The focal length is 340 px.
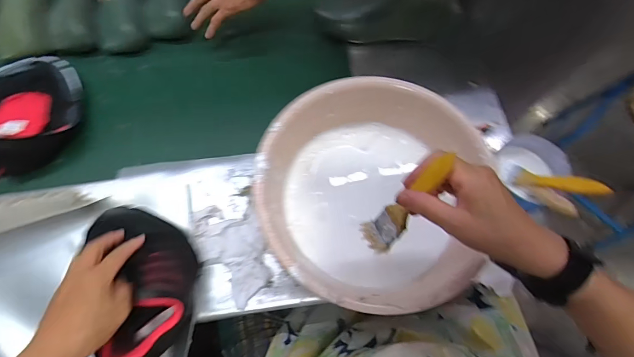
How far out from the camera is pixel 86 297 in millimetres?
351

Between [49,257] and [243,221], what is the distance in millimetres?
290

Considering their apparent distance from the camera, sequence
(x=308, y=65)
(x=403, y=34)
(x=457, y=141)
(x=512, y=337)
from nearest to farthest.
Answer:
1. (x=457, y=141)
2. (x=512, y=337)
3. (x=403, y=34)
4. (x=308, y=65)

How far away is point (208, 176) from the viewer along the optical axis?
57.4cm

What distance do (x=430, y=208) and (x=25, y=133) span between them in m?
0.663

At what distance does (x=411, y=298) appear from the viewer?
39.1 cm

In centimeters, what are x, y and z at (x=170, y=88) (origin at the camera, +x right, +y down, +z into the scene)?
(-29.6, -18.3, 68.7)

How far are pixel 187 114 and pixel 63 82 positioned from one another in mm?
220

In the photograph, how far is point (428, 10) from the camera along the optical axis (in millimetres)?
581

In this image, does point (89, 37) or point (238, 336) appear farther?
point (89, 37)

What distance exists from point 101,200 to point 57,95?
0.826 ft

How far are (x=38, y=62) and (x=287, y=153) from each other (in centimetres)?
55.2

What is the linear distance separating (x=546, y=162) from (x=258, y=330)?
512mm

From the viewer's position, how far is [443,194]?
38.6cm

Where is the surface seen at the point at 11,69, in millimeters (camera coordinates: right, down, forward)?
(-570, -204, 629)

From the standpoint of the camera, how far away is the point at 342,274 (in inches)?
19.44

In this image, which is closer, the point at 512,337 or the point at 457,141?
the point at 457,141

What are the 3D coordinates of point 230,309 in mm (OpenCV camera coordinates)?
(-124, 187, 492)

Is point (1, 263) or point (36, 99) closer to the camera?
point (1, 263)

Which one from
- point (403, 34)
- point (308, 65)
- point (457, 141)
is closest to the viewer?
point (457, 141)

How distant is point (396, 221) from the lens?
1.219 feet

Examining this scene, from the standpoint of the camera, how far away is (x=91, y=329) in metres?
0.341

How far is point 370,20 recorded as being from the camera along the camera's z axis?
0.622 m
